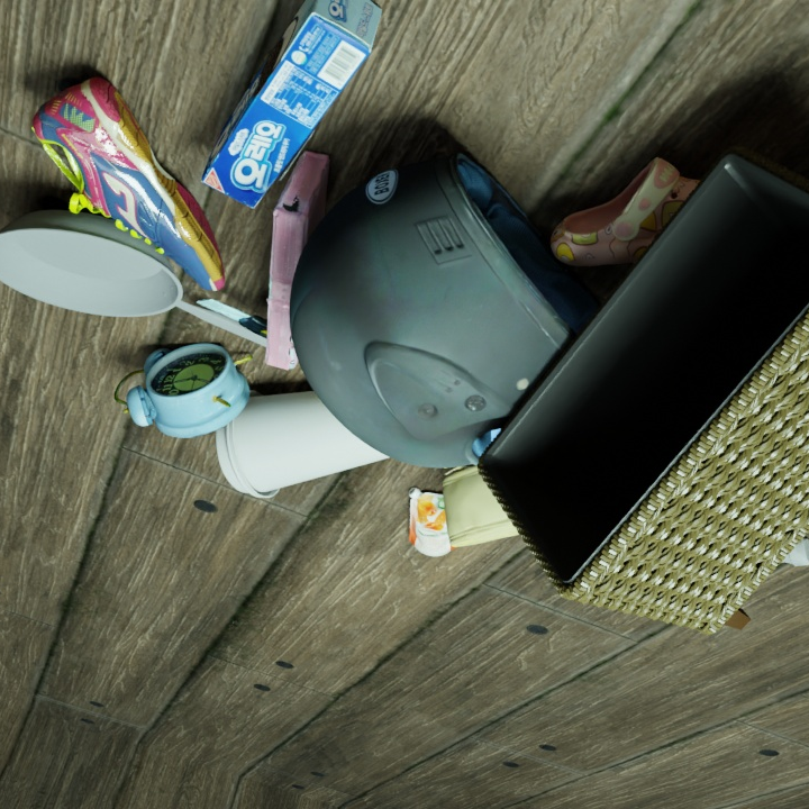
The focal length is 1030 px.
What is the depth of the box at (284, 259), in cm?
101.6
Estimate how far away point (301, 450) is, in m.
1.163
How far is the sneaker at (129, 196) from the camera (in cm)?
98.6
